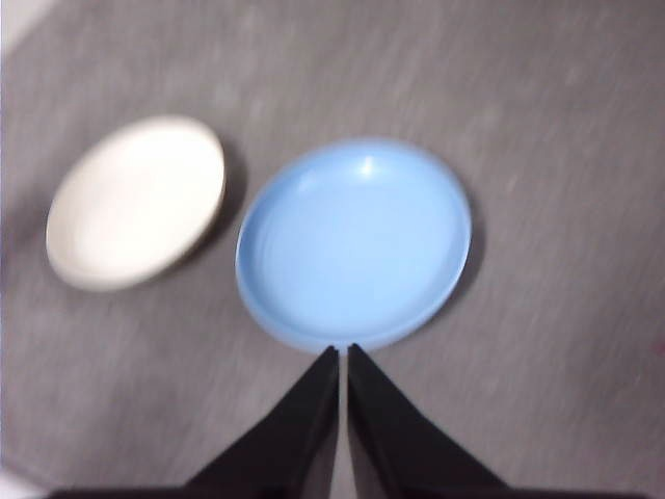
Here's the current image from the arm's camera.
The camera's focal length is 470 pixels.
**Question:** Please identify which of the blue plate @ [354, 241] and the white plate @ [135, 200] is nearest the camera.
**Answer:** the blue plate

**Question:** Depth of point [420, 81] from the viewer?
**Answer:** 48.1 cm

**Question:** For this image, determine the depth of point [217, 220].
**Answer:** 46.5 cm

**Question:** Estimate the true distance between the blue plate @ [354, 241] and the white plate @ [135, 200].
**Answer:** 25.1 cm

**Question:** Work out how far point [613, 59] is from the camera's viewpoint.
**Answer:** 43.2 cm

